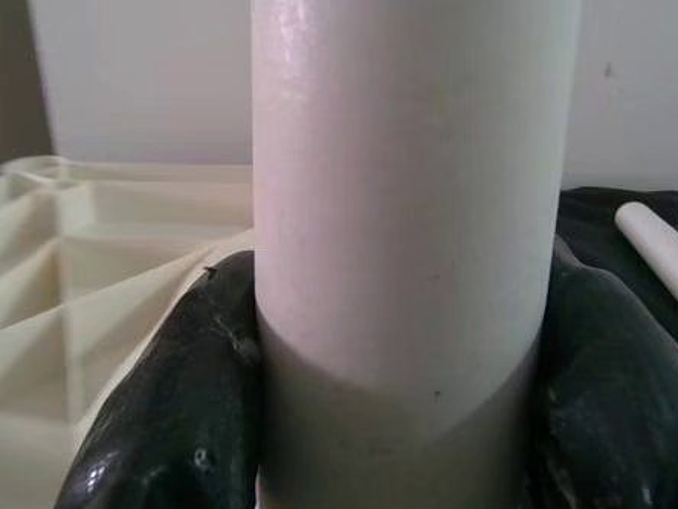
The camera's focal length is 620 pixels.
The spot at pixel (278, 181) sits 0.07 m from the camera.
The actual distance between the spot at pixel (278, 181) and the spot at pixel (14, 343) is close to 0.24 m.
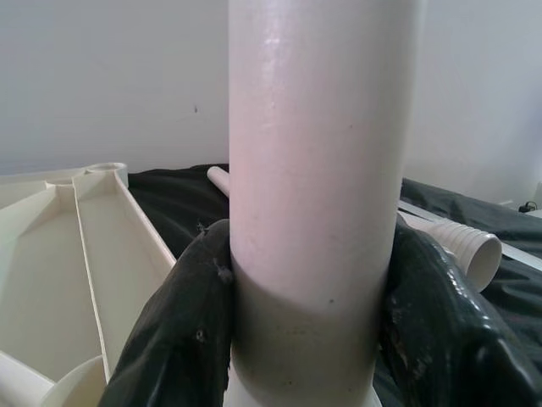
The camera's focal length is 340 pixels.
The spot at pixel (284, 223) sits 0.06 m from the camera.
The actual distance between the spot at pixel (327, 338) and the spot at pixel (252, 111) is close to 0.05 m.
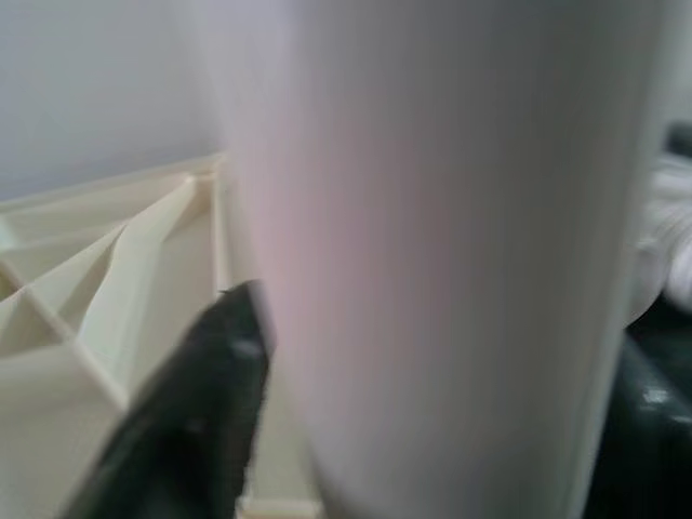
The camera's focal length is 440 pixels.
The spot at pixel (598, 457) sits 0.06 m from the camera.
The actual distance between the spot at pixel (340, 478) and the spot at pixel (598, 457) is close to 0.04 m.
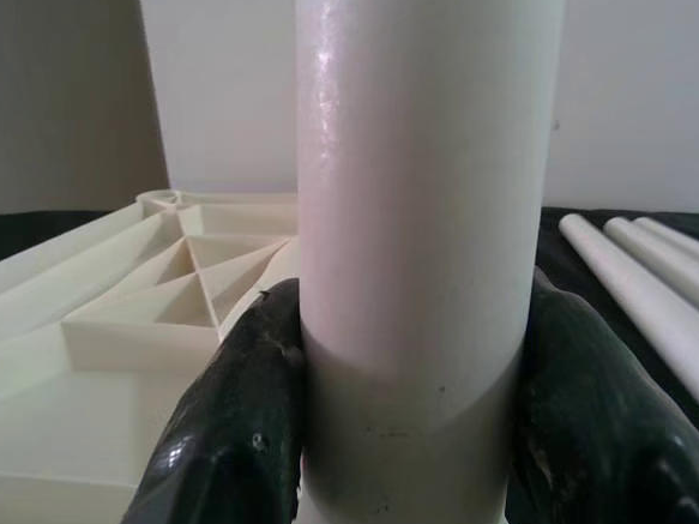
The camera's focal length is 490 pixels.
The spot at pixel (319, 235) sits 0.07 m from the camera.
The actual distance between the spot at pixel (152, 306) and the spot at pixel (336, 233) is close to 0.29 m.
